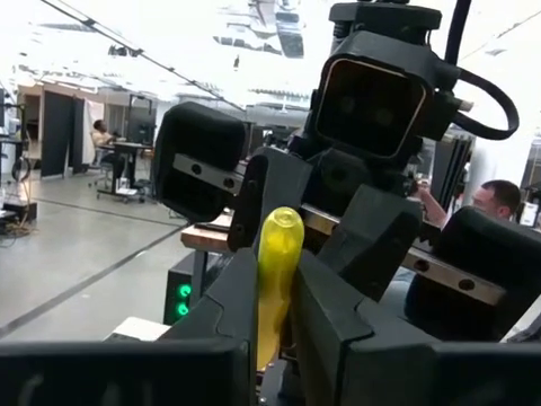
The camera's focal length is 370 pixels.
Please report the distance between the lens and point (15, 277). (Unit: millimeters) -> 2888
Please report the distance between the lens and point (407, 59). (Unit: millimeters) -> 167
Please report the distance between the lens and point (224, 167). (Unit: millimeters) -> 194
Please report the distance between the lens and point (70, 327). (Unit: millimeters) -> 2326
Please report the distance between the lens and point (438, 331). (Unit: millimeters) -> 182
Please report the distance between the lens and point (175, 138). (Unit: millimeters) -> 187
